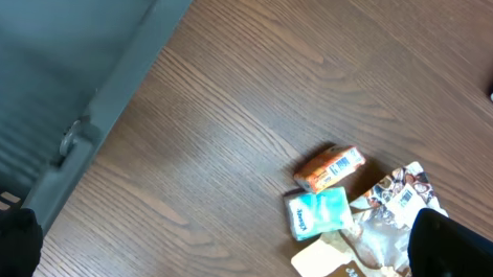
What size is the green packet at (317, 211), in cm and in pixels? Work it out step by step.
Real size ~ 7.6 cm
Endpoints: (290, 219), (348, 203)
Apparent size = sqrt((348 - 290)**2 + (219 - 203)**2) = 60 px
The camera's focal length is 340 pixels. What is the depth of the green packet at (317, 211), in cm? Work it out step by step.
Depth = focal length * real size / apparent size = 340 * 7.6 / 60 = 43.1 cm
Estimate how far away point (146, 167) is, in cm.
43.7
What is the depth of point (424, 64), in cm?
47.8
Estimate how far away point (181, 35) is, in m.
0.449
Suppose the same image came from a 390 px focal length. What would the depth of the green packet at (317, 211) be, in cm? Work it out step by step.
Depth = focal length * real size / apparent size = 390 * 7.6 / 60 = 49.4 cm
